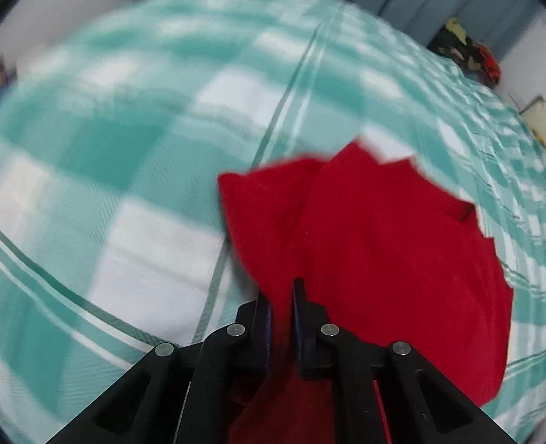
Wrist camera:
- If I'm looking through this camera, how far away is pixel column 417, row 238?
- That's 166mm.
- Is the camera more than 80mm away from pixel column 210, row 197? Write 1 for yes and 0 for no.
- 1
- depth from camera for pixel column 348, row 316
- Approximately 124mm.
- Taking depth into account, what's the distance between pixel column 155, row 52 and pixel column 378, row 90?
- My estimate is 310mm.
